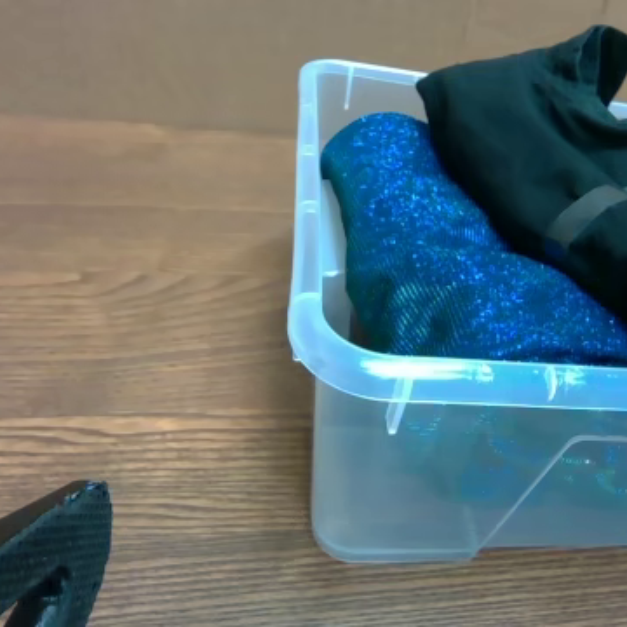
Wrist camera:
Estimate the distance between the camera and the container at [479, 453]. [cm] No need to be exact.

19 cm.

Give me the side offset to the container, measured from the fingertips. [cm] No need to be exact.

3 cm right.

